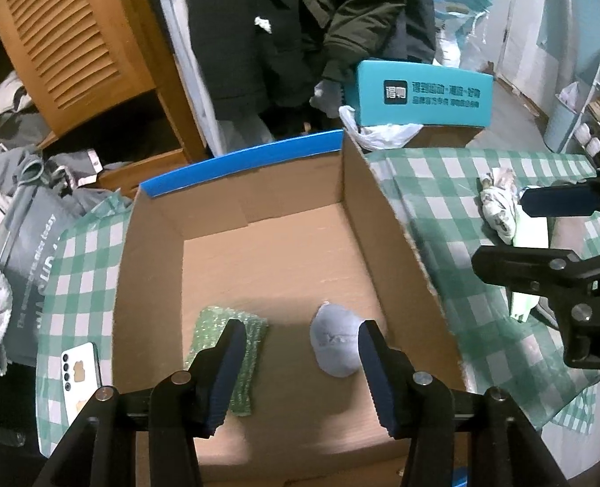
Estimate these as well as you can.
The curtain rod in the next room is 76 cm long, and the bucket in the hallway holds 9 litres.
Operator: I'd like to know the distance between the green sparkly cloth at column 253, row 337 and the grey-blue balled sock at column 333, row 346. Roughly is fine. Use a full sentence.
Robot: The distance separating the green sparkly cloth at column 253, row 337 and the grey-blue balled sock at column 333, row 346 is roughly 8 cm.
Operator: Which of the teal carton at column 421, row 93 and the grey-blue balled sock at column 333, row 346 is at the greater distance from the camera? Use a full sentence.
Robot: Of the teal carton at column 421, row 93 and the grey-blue balled sock at column 333, row 346, the more remote from the camera is the teal carton.
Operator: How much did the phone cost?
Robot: I can't tell the phone's price from a photo.
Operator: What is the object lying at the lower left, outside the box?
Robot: A white phone
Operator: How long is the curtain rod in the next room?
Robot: The curtain rod in the next room is 76 cm long.
Operator: camera to the white phone at column 80, row 368 distance pls
Roughly is fine. Use a full sentence.
Robot: Seen from the camera, the white phone at column 80, row 368 lies at a depth of 25 cm.
Operator: distance from camera to the green sparkly cloth at column 253, row 337? Roughly is fine. Use a full sentence.
Robot: The distance from the camera to the green sparkly cloth at column 253, row 337 comes out to 25 cm.
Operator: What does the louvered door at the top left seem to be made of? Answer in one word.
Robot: Wood
